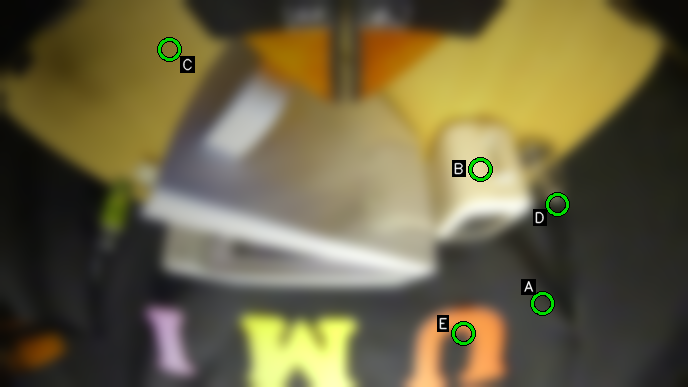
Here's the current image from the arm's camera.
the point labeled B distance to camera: 32.4 cm
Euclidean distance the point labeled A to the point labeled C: 99.7 cm
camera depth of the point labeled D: 63.3 cm
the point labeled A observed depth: 54.2 cm
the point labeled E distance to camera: 57.7 cm
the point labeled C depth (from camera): 21.4 cm
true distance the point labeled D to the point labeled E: 52.8 cm
